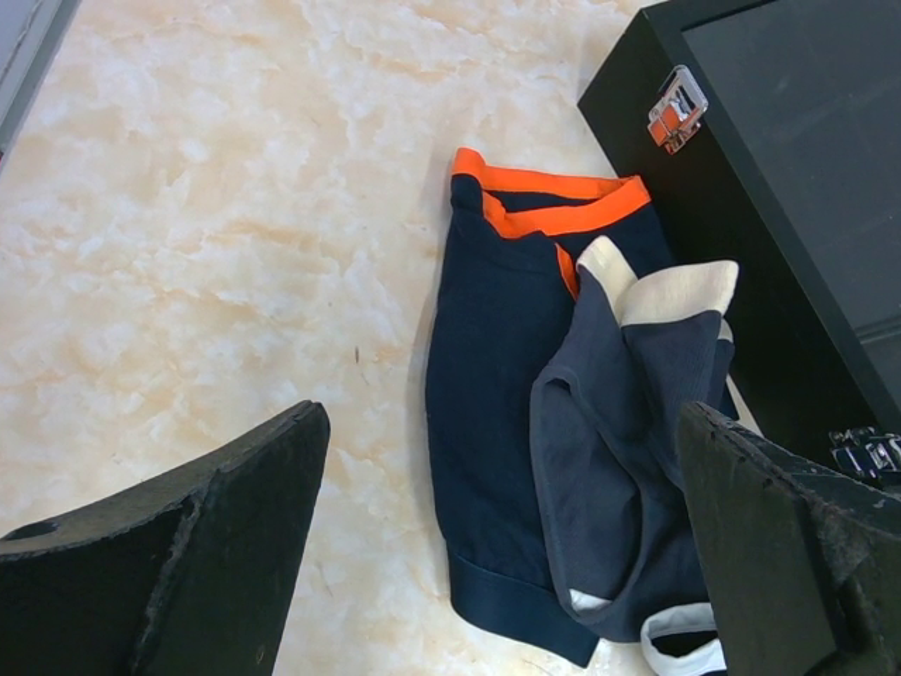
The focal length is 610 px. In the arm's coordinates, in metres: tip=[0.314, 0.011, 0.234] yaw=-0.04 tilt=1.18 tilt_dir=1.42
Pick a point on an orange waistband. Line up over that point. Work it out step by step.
Orange waistband: at (618, 196)
Going straight down, the gripper lands at: (400, 476)
Error right in the picture: about 0.137 m
Error up in the picture: about 0.189 m
Picture right, in the arm's axes = (cos(yaw), sin(yaw)) = (cos(-0.04), sin(-0.04)) = (0.999, -0.040)
Picture up, in the arm's axes = (-sin(yaw), cos(yaw)) = (0.040, 0.999)
Move = error right * picture right + error up * picture up = 0.137 * (0.999, -0.040) + 0.189 * (0.040, 0.999) = (0.144, 0.183) m
New position = tip + move = (0.314, 0.011) + (0.144, 0.183) = (0.458, 0.194) m
Distance to move = sqrt(0.144^2 + 0.183^2) = 0.233 m
Lined up already (within 0.02 m)? 0.233 >= 0.02, so no
